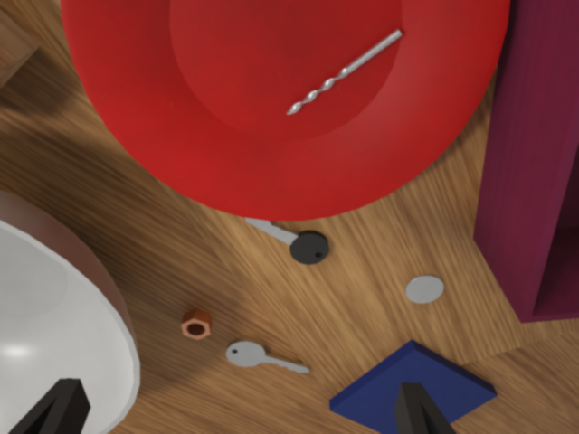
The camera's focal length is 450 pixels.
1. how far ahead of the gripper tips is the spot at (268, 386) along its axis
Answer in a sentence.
Projected onto the approach axis, the distance from the fingertips to the spot at (268, 386) comes to 5.0 inches.
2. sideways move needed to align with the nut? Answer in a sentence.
Seen from the wrist camera, the nut is offset from the fingertips by 1.8 inches to the left.
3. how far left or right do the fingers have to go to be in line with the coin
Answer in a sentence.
Taken left-right from the claw, the coin is located 3.5 inches to the right.
